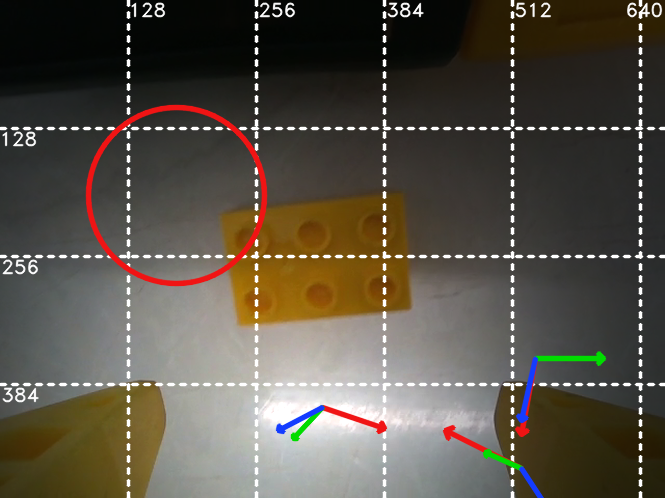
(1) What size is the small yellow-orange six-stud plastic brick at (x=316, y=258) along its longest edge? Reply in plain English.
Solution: I make the small yellow-orange six-stud plastic brick at (x=316, y=258) about 48 mm.
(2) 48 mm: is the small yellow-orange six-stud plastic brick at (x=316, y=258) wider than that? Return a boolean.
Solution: False
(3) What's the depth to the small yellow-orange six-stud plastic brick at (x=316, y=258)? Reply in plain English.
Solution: Its depth is about 107 mm.
